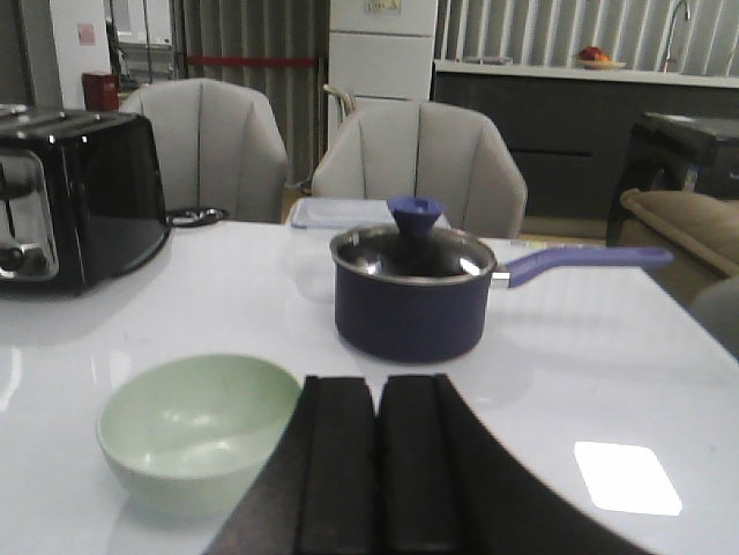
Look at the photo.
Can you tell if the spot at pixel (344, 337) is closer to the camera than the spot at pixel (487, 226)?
yes
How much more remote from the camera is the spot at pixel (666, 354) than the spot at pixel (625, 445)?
146 millimetres
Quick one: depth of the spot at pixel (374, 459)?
90 millimetres
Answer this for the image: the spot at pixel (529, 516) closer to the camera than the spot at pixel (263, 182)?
yes
